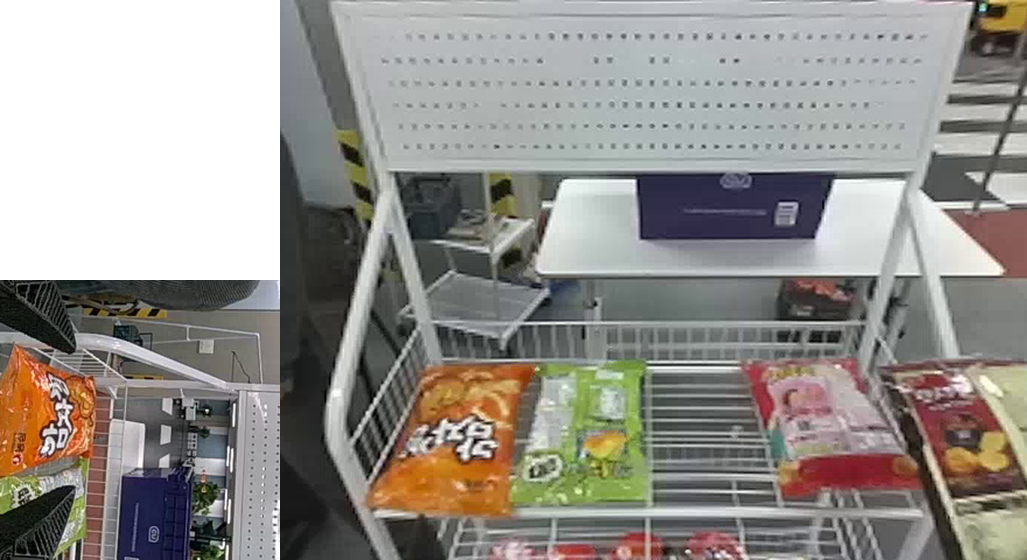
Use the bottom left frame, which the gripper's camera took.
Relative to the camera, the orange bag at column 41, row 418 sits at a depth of 36.7 centimetres.
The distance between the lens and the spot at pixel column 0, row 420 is 33.2 centimetres.
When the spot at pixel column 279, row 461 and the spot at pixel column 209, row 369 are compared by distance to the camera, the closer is the spot at pixel column 279, row 461.
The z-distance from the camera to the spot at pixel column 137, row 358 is 36.5 centimetres.
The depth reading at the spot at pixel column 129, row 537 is 120.1 centimetres.
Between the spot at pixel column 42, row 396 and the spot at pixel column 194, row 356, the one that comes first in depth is the spot at pixel column 42, row 396.
